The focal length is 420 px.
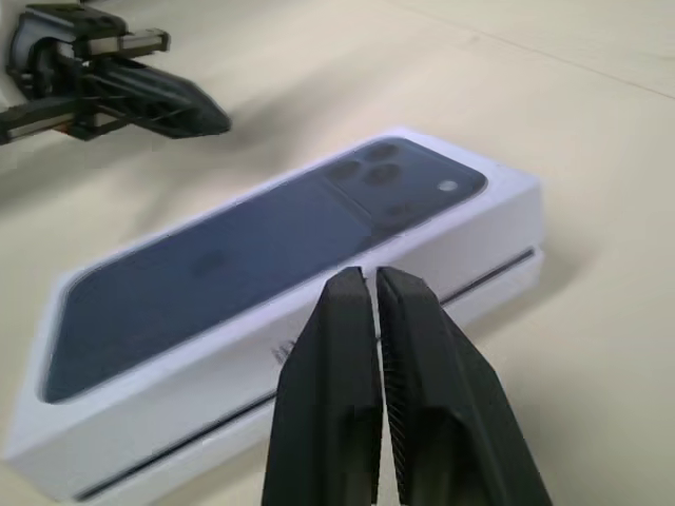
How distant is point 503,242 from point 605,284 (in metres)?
0.05

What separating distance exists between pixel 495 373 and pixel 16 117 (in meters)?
0.23

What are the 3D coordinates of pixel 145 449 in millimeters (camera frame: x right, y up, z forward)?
(-51, -54, 112)

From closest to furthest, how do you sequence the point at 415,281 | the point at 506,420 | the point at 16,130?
the point at 506,420
the point at 415,281
the point at 16,130

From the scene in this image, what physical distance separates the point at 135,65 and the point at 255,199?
0.12 metres

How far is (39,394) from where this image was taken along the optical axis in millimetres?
113

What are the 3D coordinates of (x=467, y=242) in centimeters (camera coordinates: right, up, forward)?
(4.2, 0.3, 12.9)

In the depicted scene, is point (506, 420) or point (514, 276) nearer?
point (506, 420)

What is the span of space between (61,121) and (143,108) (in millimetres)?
43

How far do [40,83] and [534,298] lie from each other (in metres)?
0.26

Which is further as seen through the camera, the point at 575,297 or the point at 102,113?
the point at 102,113

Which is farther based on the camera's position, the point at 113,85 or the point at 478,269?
the point at 113,85

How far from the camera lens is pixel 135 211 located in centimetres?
24.1

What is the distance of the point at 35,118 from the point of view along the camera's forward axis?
20.0 cm

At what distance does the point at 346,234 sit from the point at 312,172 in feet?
0.16

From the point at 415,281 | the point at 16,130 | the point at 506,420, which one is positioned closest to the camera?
the point at 506,420

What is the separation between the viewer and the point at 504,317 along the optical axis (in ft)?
0.48

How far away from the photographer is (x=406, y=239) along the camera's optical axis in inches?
4.90

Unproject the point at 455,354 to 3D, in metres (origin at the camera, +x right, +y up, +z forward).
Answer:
(0.020, -0.016, 0.067)

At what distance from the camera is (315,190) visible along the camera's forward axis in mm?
162

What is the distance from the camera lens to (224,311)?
0.12m

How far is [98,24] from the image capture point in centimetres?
20.9

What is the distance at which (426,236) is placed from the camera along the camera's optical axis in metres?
0.12
